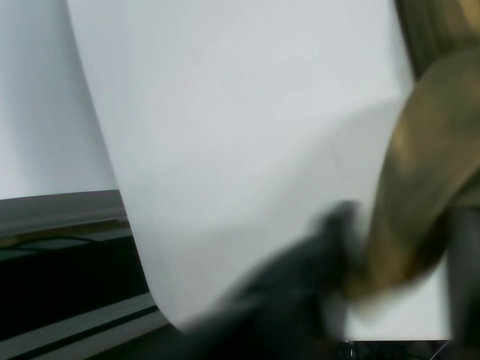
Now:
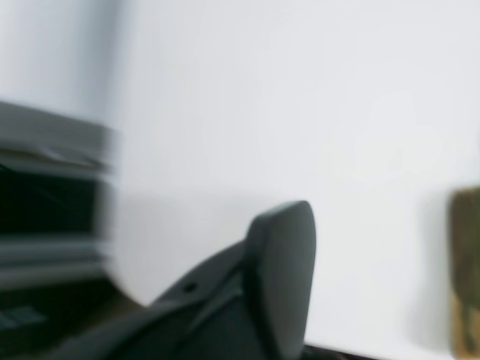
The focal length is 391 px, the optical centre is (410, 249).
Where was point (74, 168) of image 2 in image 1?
hidden
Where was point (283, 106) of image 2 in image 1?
[234, 140]
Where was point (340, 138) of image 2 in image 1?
[286, 153]
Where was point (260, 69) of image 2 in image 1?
[206, 114]
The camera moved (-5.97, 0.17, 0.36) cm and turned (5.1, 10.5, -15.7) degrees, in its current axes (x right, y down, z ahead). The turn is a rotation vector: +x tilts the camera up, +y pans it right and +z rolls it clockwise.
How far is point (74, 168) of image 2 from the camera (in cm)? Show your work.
Match in image 1: hidden, so can't triangulate
Estimated depth ≈ 102.5 cm
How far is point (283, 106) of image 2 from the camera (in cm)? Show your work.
Match in image 1: (234, 140)
Lens distortion: small
Without the rotation = (234, 140) rotated by (-5.1, -10.5, 15.7) degrees = (182, 111)
Shift in x = 182 − 283 = -101 px
Pixels from centre = 182 − 410 = -228 px
Depth = (focal length × move right − pixels from centre × move ahead) ÷ shift = (391 × (-5.97) − (-228) × 0.36) ÷ (-101) = (-2334.27 − (-82.08)) ÷ (-101) = -2252.19 ÷ (-101) = 22.3 cm
